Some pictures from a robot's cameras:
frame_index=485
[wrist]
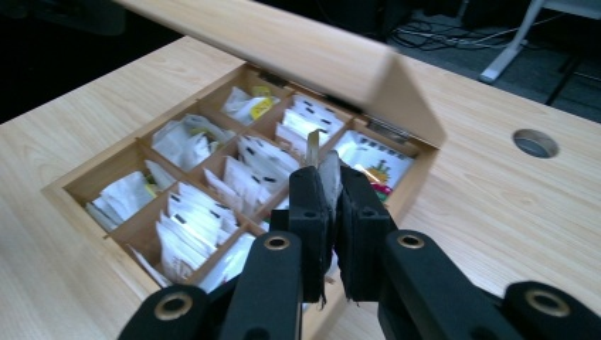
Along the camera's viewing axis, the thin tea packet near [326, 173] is 10.5 cm out.
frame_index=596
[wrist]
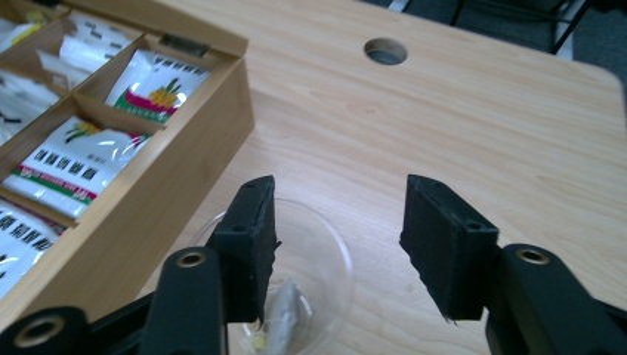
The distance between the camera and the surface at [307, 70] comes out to 33.9 cm.
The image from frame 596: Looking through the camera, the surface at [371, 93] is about 32.5 cm away.
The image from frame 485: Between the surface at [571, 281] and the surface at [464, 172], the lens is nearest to the surface at [571, 281].
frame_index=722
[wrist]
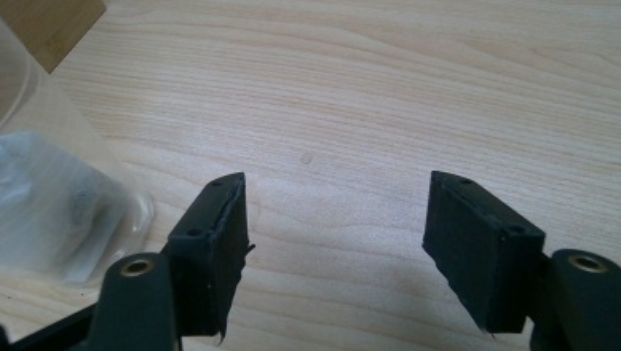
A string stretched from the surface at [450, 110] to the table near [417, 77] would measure 2.5 cm.
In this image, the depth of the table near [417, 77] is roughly 16.9 cm.
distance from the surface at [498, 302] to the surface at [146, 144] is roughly 15.7 cm
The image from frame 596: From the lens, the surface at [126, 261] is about 18.6 cm away.
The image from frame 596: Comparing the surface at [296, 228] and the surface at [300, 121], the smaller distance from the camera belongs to the surface at [296, 228].
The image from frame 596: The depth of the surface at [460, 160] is 28.4 cm.
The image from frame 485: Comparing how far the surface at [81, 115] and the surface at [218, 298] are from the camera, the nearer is the surface at [218, 298].
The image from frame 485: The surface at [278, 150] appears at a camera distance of 25.7 cm.
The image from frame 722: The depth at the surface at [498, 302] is 7.1 cm.
